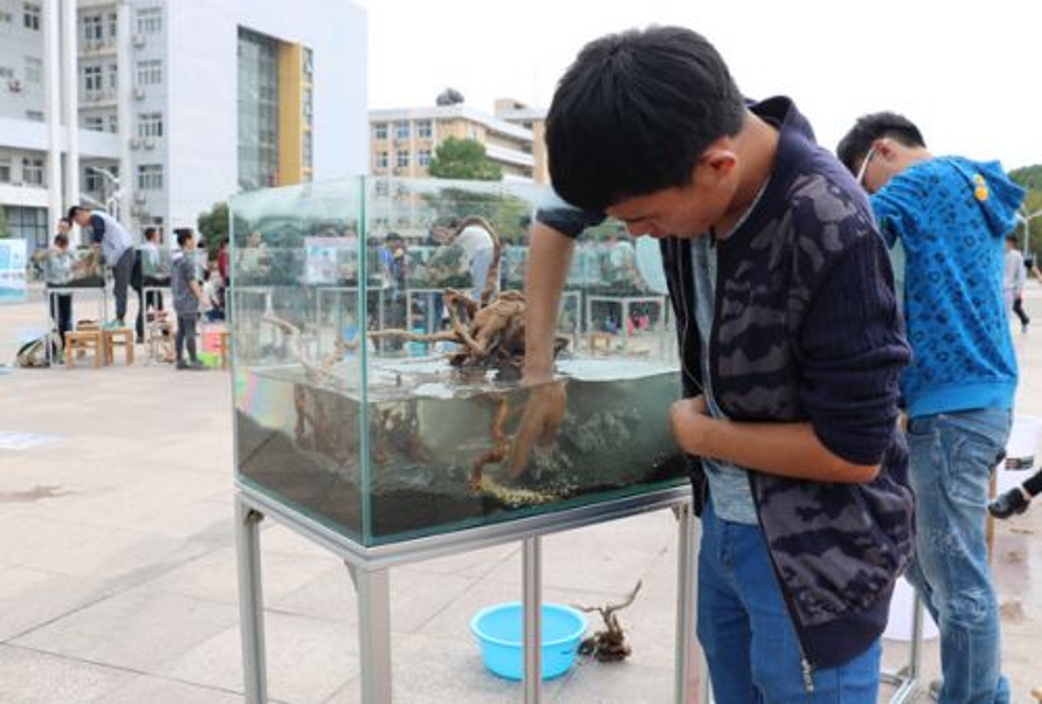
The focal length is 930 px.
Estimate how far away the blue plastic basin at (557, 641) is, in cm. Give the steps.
Opposite edges: (470, 625), (588, 625)
Real size ≈ 38.9 cm
Size in pixels = 588 − 470 = 118 px
Distance = focal length × real size / size in pixels = 930 × 38.9 / 118 = 306.6 cm
